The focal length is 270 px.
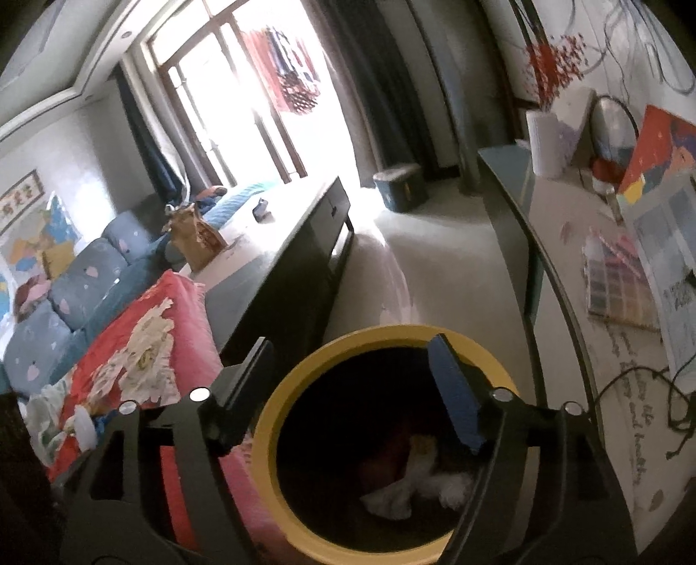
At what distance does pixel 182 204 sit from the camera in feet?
7.305

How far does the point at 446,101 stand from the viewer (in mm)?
1243

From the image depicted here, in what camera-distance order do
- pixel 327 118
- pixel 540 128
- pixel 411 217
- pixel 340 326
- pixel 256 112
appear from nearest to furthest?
pixel 540 128, pixel 340 326, pixel 411 217, pixel 256 112, pixel 327 118

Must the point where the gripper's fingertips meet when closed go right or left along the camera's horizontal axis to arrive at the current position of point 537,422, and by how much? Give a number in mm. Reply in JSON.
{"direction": "right", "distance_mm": 56}

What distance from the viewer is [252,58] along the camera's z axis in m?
1.650

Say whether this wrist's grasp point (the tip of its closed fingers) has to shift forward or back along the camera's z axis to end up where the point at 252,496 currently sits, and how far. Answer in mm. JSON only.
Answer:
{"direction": "forward", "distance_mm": 31}

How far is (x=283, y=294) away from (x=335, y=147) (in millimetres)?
2124

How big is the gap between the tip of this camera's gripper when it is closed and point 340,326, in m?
0.960

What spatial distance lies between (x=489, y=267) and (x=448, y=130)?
1101 mm

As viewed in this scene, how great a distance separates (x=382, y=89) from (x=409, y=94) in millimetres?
185

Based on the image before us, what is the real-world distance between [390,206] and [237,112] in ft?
5.734

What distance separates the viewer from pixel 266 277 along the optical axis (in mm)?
732

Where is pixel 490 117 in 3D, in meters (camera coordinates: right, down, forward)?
(0.800, -0.898, 1.167)

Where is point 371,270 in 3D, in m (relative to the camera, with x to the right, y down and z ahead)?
(0.110, -0.033, 1.300)

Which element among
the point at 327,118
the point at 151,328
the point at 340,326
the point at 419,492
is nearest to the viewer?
the point at 419,492

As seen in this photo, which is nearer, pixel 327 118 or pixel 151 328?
pixel 151 328

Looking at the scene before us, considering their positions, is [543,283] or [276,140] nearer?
[543,283]

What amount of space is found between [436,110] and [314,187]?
100.7 centimetres

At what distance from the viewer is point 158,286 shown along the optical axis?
0.578 m

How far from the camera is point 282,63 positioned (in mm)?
1897

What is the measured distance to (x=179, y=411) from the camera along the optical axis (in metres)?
0.061

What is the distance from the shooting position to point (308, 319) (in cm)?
94.6

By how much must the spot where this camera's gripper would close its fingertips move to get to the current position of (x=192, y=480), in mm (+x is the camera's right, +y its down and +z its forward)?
(-36, 9, -90)

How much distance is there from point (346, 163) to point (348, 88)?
94.9cm

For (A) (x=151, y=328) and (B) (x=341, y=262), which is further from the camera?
(B) (x=341, y=262)

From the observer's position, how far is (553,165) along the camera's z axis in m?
0.548

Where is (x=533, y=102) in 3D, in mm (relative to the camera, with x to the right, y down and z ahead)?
(904, -856, 866)
